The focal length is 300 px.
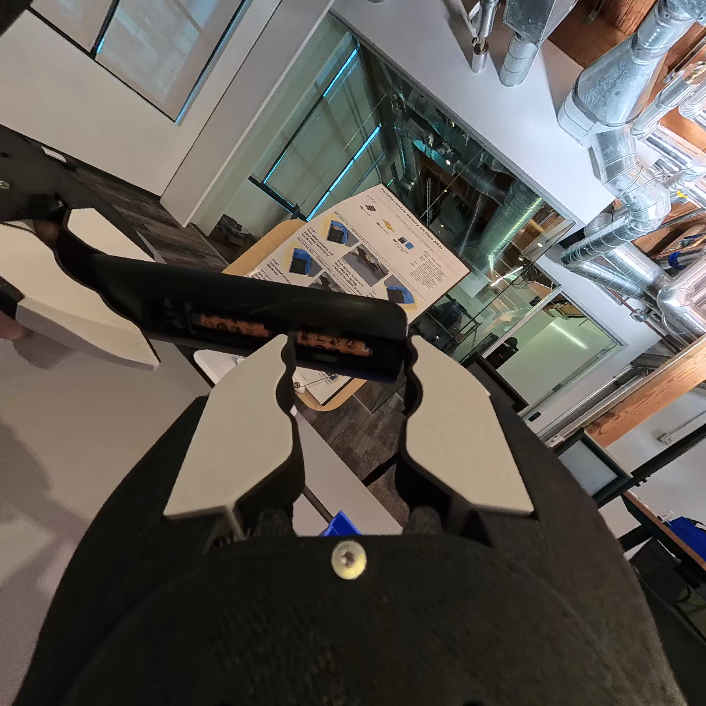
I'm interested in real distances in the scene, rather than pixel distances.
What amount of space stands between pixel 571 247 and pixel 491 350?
142.2 centimetres

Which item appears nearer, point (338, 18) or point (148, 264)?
point (148, 264)

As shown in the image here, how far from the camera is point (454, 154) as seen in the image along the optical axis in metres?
3.899

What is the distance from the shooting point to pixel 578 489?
2.56 inches

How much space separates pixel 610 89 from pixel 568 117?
36.7 centimetres

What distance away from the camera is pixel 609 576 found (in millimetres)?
51

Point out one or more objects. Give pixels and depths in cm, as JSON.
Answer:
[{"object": "outer battery", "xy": [332, 343], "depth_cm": 14.0}, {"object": "remote", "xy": [267, 302], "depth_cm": 13.8}]

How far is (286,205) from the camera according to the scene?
469.5cm

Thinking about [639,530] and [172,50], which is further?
[172,50]

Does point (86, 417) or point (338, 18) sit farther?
point (338, 18)

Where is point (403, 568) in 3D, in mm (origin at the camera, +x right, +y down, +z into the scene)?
(8, 36, 49)

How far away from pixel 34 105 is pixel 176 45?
1160mm

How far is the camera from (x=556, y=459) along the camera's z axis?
0.072 meters

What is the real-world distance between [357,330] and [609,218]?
3700mm

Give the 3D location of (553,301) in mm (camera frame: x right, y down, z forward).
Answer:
(2447, -627, 3620)

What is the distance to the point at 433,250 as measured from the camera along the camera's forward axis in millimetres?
632

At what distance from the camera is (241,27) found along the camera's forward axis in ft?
8.377

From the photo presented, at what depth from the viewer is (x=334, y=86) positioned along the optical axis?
3759 mm
